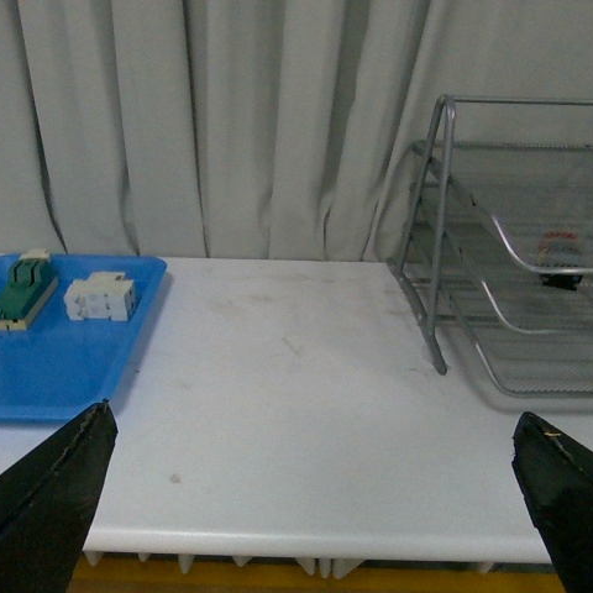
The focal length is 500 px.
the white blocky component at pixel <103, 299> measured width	8.3 centimetres
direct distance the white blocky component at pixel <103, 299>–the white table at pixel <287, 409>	26.3 centimetres
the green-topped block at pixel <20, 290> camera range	61.0 centimetres
